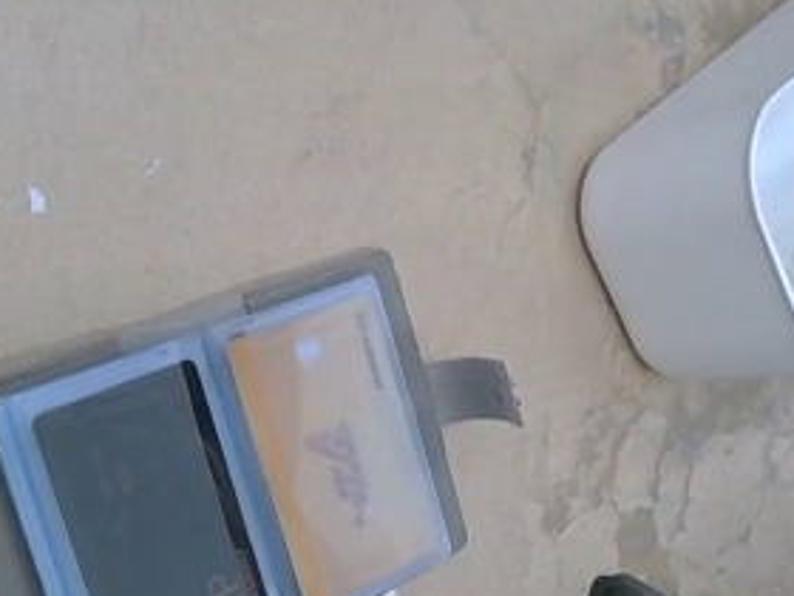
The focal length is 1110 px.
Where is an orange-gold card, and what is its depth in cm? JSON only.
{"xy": [319, 384], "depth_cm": 33.2}
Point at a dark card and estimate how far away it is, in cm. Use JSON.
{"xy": [137, 469], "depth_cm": 29.5}
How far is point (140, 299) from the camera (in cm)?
31.2
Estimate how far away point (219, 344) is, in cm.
31.5
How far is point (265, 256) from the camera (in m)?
0.336
